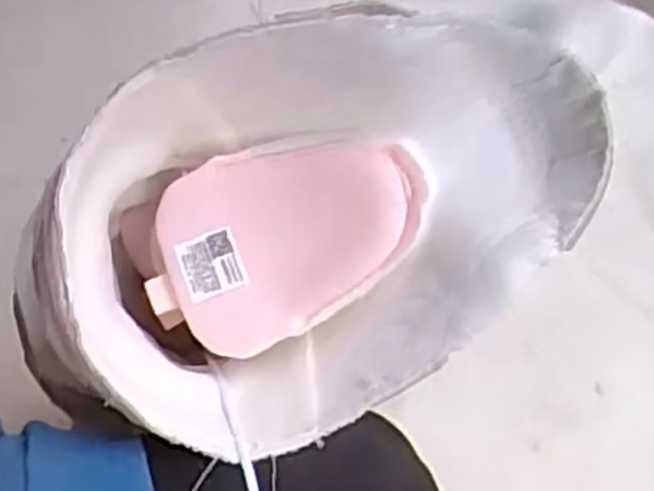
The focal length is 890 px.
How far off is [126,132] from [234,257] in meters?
0.069

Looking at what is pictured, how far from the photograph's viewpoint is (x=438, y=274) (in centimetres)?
34.5

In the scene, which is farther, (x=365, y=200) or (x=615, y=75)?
(x=615, y=75)

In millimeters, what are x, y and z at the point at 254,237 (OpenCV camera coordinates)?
(-30, -3, 372)

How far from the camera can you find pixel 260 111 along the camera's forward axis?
0.358m

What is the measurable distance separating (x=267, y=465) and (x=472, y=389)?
1.521 ft

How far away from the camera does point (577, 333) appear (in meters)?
0.835

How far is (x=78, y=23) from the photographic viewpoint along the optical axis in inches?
41.57

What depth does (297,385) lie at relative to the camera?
0.359 meters

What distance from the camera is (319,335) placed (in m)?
0.367

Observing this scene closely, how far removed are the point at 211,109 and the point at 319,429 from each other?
132 mm

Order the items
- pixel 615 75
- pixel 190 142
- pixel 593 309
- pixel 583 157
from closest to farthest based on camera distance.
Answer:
pixel 583 157 → pixel 190 142 → pixel 593 309 → pixel 615 75

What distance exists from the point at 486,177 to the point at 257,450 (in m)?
0.138

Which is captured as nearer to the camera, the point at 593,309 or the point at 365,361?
the point at 365,361

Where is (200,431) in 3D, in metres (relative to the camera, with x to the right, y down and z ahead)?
(-0.048, 0.070, 0.335)

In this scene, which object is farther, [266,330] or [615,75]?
[615,75]

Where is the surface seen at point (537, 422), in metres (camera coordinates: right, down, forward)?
(0.180, 0.152, 0.777)

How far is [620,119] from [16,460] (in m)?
0.838

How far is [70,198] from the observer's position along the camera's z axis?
1.069ft

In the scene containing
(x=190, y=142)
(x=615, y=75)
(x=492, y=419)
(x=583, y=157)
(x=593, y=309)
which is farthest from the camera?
(x=615, y=75)

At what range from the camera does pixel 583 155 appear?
33.8 centimetres

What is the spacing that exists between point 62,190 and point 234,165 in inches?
3.03

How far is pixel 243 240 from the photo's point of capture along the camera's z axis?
373mm
